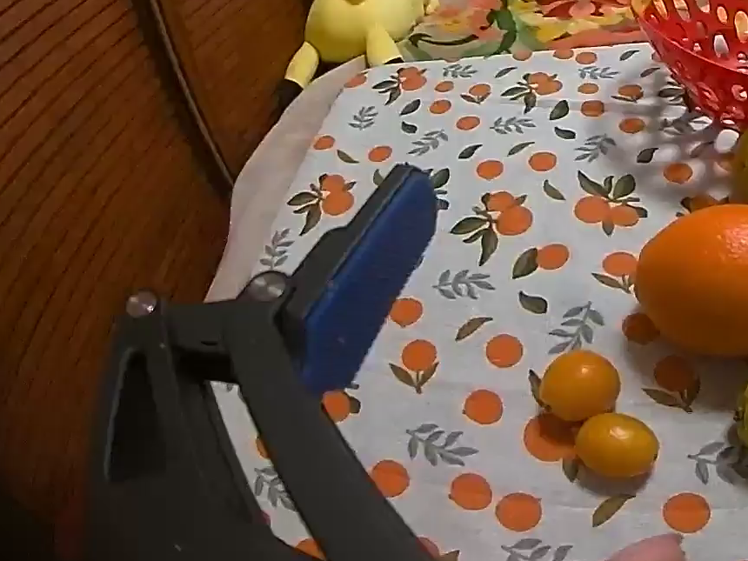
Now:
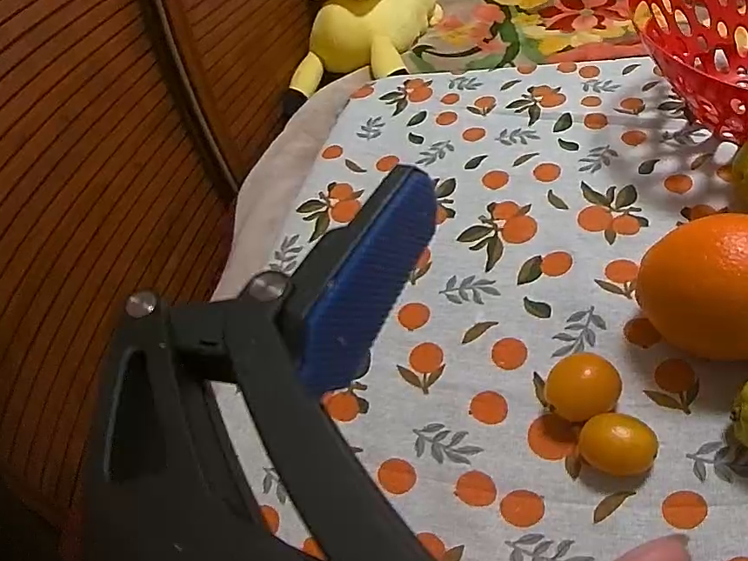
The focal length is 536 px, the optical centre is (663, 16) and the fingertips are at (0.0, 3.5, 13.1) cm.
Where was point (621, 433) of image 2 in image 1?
[620, 434]
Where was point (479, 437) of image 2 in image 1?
[474, 437]
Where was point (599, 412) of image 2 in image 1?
[597, 412]
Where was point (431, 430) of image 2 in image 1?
[425, 431]
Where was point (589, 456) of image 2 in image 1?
[586, 457]
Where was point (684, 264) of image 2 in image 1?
[684, 258]
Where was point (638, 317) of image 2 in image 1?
[637, 312]
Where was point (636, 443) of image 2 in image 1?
[635, 444]
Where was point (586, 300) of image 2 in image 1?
[583, 294]
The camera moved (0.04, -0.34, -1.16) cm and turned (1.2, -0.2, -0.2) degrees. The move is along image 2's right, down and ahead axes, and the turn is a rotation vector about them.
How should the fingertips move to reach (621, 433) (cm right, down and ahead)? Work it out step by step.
Same point in image 1: (620, 434)
Lens distortion: too large to triangulate
Depth ≈ 18.1 cm
Right of the camera ≈ -1.8 cm
Down from the camera ≈ 18.3 cm
Offset = (right, down, depth) − fingertips = (-1.8, 18.3, 18.1) − (0.0, 3.5, 13.1) = (-1.8, 14.8, 5.0) cm
If I closed now, would that point be between the fingertips? no
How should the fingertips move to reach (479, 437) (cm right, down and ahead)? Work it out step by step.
Same point in image 1: (474, 437)
Lens distortion: noticeable, but triangulation still works here
Without the rotation = (474, 437) rotated by (-1.2, 0.2, 0.2) degrees = (471, 454)
Parallax in y = 454 − 437 = 17 px
Pixels from centre = 454 − 16 = 438 px
Depth = (focal length × move down − pixels from centre × move ahead) ÷ parallax = (536 × (-0.34) − 438 × (-1.16)) ÷ 17 = (-182.24 − (-508.08)) ÷ 17 = 325.84 ÷ 17 = 19.2 cm
Right of the camera ≈ -9.1 cm
Down from the camera ≈ 20.9 cm
Offset = (right, down, depth) − fingertips = (-9.1, 20.9, 19.2) − (0.0, 3.5, 13.1) = (-9.1, 17.4, 6.1) cm
If I closed now, would that point be between the fingertips? no
